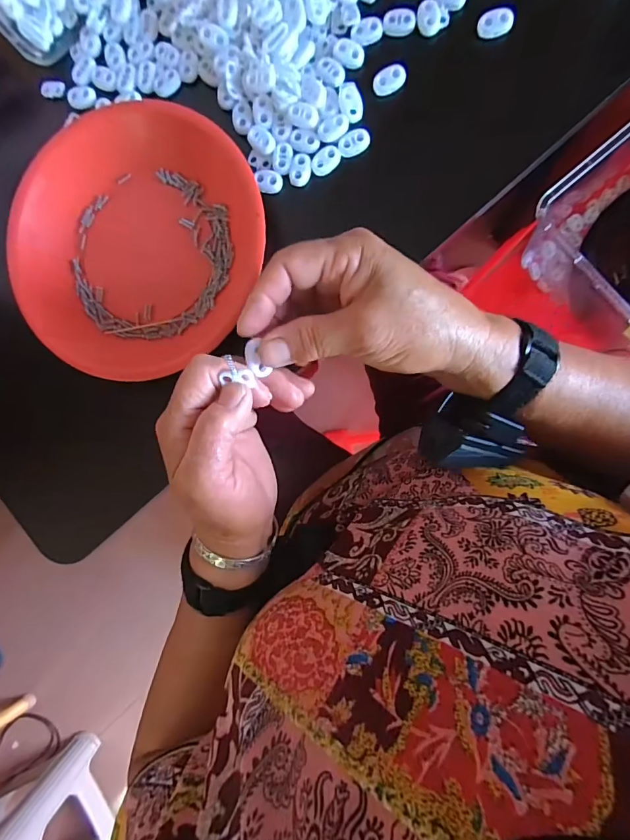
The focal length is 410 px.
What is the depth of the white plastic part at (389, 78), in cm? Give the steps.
Edges: (372, 80), (406, 80)
Physical size: about 2.3 cm
Size in the image = 406 - 372 = 34 px
Distance from the camera = focal length * physical size / size in the image = 410 * 2.3 / 34 = 27.7 cm
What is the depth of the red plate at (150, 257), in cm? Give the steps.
Edges: (134, 101), (134, 382)
Physical size: about 21.0 cm
Size in the image = 382 - 101 = 281 px
Distance from the camera = focal length * physical size / size in the image = 410 * 21.0 / 281 = 30.6 cm
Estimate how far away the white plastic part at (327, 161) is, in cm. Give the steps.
Edges: (313, 173), (337, 148)
Physical size: about 2.5 cm
Size in the image = sqrt((337 - 313)^2 + (173 - 148)^2) = 35 px
Distance from the camera = focal length * physical size / size in the image = 410 * 2.5 / 35 = 29.3 cm
